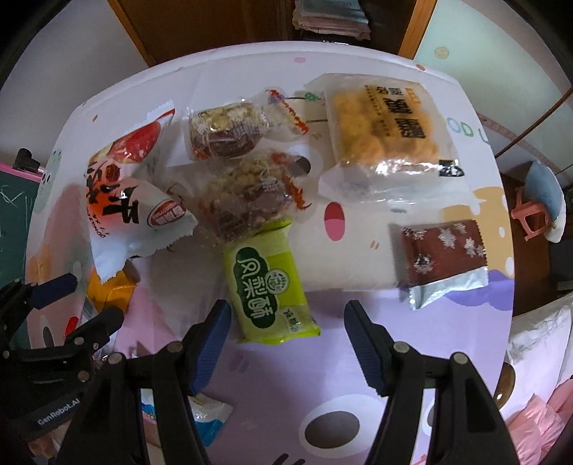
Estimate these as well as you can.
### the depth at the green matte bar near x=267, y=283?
~11.6 centimeters.

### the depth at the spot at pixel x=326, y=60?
~16.5 centimeters.

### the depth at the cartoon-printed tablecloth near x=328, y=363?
~12.3 centimeters.

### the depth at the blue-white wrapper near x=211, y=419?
~10.8 centimeters.

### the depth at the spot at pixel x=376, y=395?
~11.6 centimeters.

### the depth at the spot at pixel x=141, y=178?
~9.5 centimeters.

